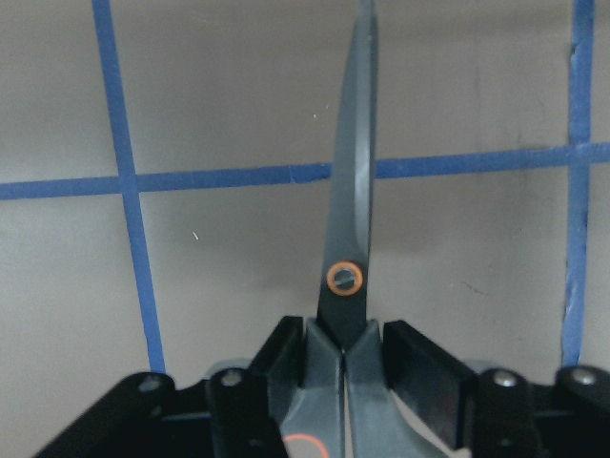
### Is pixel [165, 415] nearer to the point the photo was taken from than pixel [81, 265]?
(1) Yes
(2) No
1

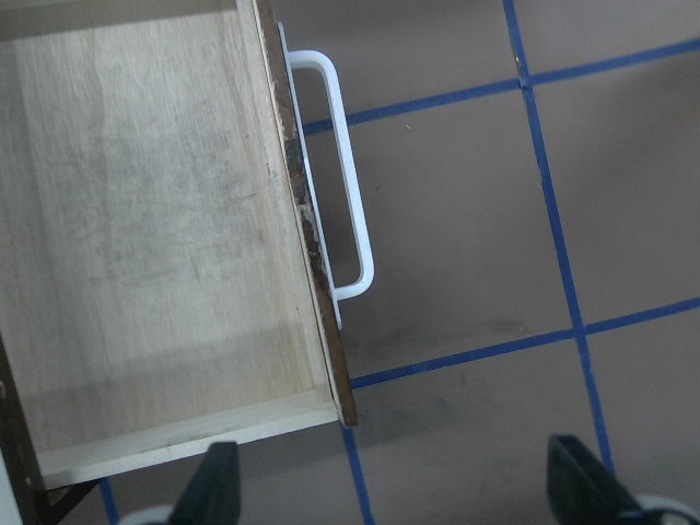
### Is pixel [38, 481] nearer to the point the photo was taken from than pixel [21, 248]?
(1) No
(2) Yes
2

